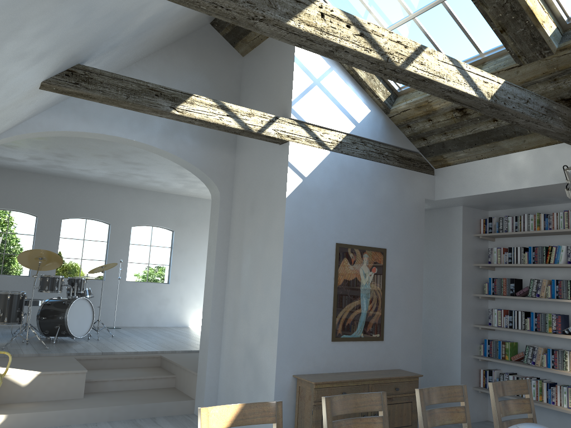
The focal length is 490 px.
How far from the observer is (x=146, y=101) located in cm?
440

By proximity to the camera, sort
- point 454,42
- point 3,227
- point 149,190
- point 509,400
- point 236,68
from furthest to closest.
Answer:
1. point 149,190
2. point 3,227
3. point 236,68
4. point 454,42
5. point 509,400

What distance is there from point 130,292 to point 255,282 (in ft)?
19.4

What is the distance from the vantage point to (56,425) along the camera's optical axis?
5.15m

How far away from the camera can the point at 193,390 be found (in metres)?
6.04

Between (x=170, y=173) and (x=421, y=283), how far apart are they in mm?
4985

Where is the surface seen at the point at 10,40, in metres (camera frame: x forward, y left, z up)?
(2.73, 1.52, 0.96)

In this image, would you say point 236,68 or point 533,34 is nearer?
point 533,34

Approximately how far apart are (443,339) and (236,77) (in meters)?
4.38

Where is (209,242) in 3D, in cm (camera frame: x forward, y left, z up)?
(619, 95, -36)

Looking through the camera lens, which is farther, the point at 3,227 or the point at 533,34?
the point at 3,227

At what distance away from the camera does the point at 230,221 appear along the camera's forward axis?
20.1 feet

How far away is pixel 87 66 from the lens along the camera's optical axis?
173 inches

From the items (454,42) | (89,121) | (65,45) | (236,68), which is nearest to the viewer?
(65,45)

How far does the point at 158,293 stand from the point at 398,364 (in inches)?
256

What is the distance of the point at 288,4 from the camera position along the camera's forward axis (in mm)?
2861

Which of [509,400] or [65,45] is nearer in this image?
[65,45]

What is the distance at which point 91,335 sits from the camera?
8.51 meters

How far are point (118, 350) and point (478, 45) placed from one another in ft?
20.0

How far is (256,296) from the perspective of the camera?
211 inches

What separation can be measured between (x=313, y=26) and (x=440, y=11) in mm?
2423

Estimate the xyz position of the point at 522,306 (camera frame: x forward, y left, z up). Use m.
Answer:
(6.25, -3.00, -1.17)

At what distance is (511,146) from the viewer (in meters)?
5.35
